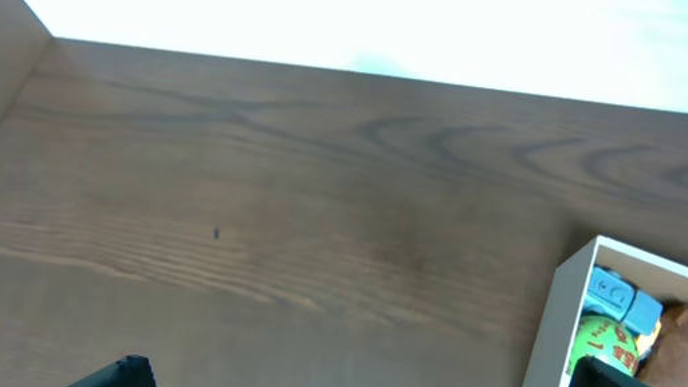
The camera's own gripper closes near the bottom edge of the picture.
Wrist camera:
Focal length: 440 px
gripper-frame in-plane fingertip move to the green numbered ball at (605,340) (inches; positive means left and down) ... (-8.9, 7.5)
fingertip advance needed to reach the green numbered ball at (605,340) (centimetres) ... 23.3
